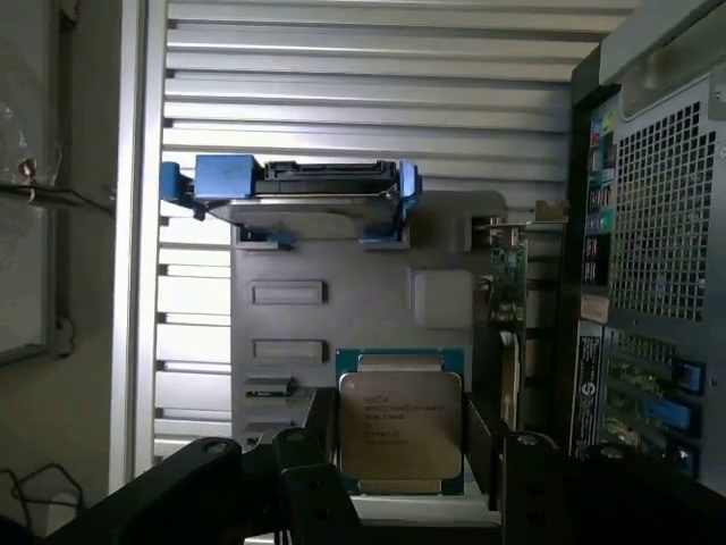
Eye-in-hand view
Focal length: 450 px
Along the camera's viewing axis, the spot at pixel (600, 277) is 31.2 cm out.
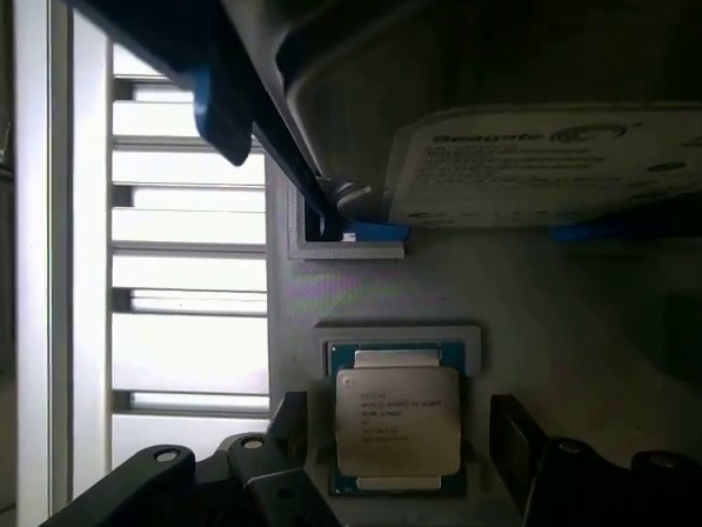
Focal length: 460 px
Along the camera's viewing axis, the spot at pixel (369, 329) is 16.0 cm out.
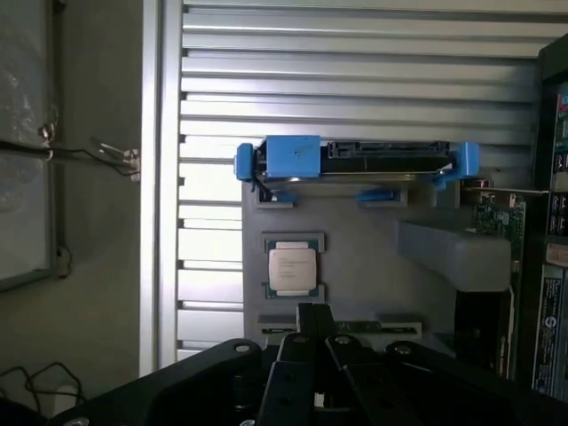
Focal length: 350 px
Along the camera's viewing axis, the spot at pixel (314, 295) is 31.5 cm out.
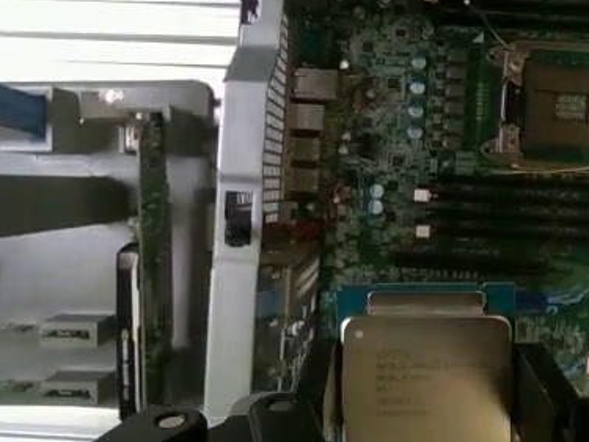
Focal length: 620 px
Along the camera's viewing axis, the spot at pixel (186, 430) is 10.4 cm out.
